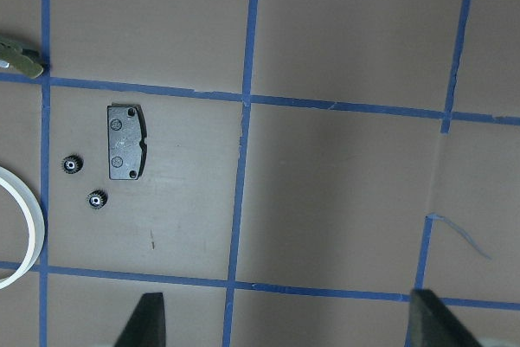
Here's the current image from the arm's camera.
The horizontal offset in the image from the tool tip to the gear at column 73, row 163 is two hundred thirty-three millimetres left.
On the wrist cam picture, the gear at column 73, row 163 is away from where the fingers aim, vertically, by nine millimetres up.
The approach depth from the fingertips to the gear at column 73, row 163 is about three hundred twenty-seven millimetres.
